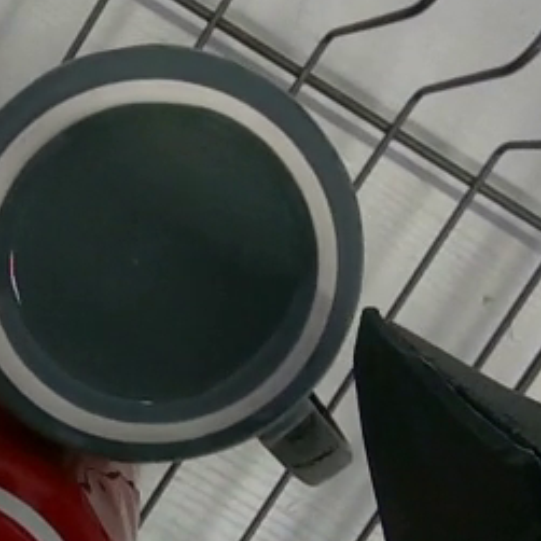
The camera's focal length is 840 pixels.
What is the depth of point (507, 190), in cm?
26.7
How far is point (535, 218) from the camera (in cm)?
26.5
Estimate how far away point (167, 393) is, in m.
0.163
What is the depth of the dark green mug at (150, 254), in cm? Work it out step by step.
Real size ≈ 7.9 cm
Edge pixels: (83, 448), (220, 58)
Size in the image = √((220 - 83)² + (448 - 58)²) = 413 px
Depth = focal length · real size / size in the image = 840 · 7.9 / 413 = 16.1 cm
